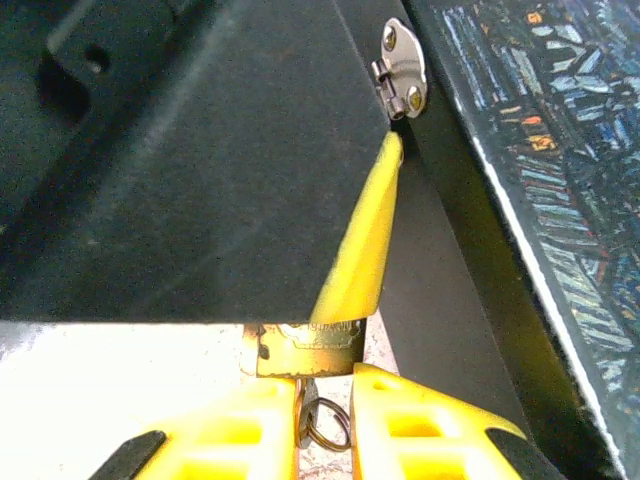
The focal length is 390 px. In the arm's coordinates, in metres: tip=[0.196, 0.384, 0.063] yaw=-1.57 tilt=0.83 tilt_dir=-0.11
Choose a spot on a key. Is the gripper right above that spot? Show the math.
Key: pixel (306, 412)
Spot straight below the gripper: (325, 388)
Gap right in the picture ~ -0.005 m
Gap up in the picture ~ -0.005 m
Picture right, in the arm's axes = (cos(yaw), sin(yaw)) = (cos(-1.57), sin(-1.57)) = (0.001, -1.000)
Picture up, in the arm's axes = (-sin(yaw), cos(yaw)) = (1.000, 0.001)
Move = gap right * picture right + gap up * picture up = -0.005 * (0.001, -1.000) + (-0.005) * (1.000, 0.001) = (-0.005, 0.005) m
Goal = tip + move = (0.196, 0.384) + (-0.005, 0.005) = (0.191, 0.389) m
Length of the move = sqrt((-0.005)**2 + 0.005**2) = 0.007 m
Lined up (within 0.02 m)? 0.007 < 0.02, so yes
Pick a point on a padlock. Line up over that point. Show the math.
Padlock: pixel (306, 352)
Spot straight below the gripper: (325, 388)
Gap right in the picture ~ -0.006 m
Gap up in the picture ~ 0.007 m
Picture right, in the arm's axes = (cos(yaw), sin(yaw)) = (cos(-1.57), sin(-1.57)) = (0.001, -1.000)
Picture up, in the arm's axes = (-sin(yaw), cos(yaw)) = (1.000, 0.001)
Move = gap right * picture right + gap up * picture up = -0.006 * (0.001, -1.000) + 0.007 * (1.000, 0.001) = (0.007, 0.006) m
Goal = tip + move = (0.196, 0.384) + (0.007, 0.006) = (0.203, 0.390) m
Length of the move = sqrt(0.007**2 + 0.006**2) = 0.009 m
Lined up before the move (within 0.02 m)? 0.009 < 0.02, so yes
